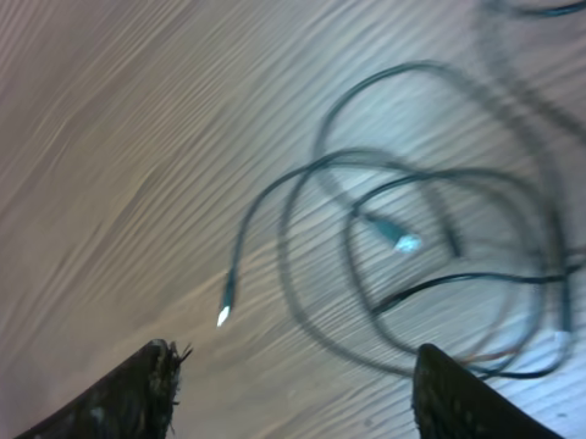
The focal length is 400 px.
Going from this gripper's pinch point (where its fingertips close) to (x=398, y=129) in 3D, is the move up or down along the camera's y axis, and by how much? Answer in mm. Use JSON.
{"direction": "up", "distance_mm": 105}

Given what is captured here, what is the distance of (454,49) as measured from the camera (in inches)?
11.18

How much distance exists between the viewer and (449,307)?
0.327 meters

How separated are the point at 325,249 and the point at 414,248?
7.6cm

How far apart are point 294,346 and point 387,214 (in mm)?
160

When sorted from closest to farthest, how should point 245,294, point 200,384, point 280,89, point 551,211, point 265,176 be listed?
1. point 551,211
2. point 280,89
3. point 265,176
4. point 245,294
5. point 200,384

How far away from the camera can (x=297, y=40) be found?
320mm

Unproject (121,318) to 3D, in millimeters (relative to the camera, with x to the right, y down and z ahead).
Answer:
(-194, 113, 452)

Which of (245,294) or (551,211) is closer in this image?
(551,211)

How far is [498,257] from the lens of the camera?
30.5 cm

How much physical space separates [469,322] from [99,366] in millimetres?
422

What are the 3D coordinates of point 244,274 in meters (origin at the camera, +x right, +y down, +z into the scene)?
(-0.046, 0.054, 0.386)

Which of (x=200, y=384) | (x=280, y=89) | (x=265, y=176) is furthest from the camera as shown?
(x=200, y=384)

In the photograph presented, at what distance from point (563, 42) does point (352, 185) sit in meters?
0.177

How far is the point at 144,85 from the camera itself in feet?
1.235

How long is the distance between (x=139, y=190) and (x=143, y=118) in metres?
0.072

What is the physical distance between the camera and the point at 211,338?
1.364 feet

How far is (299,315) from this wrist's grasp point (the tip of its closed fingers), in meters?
0.286

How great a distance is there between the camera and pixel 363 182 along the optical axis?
32.8 centimetres

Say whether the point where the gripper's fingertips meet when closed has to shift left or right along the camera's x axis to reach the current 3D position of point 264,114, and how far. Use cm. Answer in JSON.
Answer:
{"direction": "left", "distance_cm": 2.6}

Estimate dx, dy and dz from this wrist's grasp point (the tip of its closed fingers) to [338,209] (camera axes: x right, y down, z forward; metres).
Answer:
(0.038, -0.043, 0.245)

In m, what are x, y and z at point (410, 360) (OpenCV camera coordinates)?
(0.105, 0.125, 0.348)

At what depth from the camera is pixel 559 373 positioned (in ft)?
1.014

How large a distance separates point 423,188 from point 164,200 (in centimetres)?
24.7

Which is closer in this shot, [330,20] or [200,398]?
[330,20]

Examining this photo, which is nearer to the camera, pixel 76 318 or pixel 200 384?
pixel 200 384

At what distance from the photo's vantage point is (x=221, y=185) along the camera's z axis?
372 millimetres
